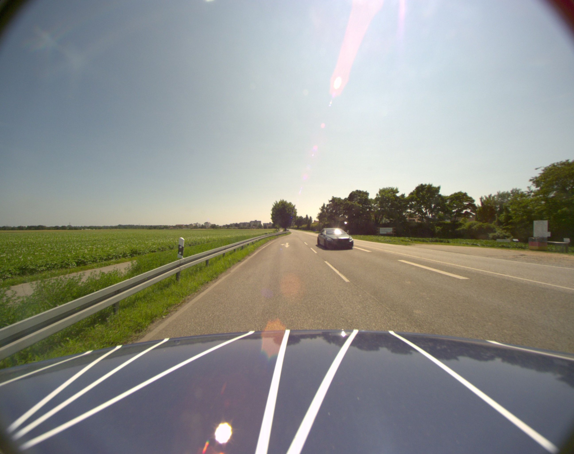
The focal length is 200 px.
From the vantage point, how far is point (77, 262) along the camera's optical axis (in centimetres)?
1026

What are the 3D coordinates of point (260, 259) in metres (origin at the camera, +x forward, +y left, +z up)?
(10.87, 1.49, -1.61)

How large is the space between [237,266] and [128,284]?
3.86 metres

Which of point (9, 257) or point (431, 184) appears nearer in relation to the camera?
point (9, 257)

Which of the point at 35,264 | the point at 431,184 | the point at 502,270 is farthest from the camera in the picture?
the point at 431,184

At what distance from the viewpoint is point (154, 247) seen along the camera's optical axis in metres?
16.5

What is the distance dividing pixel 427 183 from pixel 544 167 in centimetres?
2122

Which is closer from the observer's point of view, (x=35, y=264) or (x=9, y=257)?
(x=35, y=264)

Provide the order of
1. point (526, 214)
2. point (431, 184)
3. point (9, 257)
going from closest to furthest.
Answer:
point (9, 257), point (526, 214), point (431, 184)

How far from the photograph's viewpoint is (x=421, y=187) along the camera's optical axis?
56089 millimetres

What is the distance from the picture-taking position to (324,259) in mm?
10352

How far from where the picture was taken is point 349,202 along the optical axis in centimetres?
5257

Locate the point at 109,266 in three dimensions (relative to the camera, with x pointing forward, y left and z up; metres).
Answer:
(10.03, 8.89, -1.83)

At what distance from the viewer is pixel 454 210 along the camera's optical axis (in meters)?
56.7

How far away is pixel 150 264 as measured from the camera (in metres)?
7.23

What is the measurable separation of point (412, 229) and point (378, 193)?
1403 cm

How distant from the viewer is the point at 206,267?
734 centimetres

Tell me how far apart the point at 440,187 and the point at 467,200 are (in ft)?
23.9

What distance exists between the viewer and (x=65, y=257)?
1046 centimetres

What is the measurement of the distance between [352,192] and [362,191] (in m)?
2.92

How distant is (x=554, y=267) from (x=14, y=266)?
2190 cm

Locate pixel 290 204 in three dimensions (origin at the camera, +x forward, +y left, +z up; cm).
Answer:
(6935, -73, 868)

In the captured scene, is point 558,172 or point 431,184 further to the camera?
point 431,184
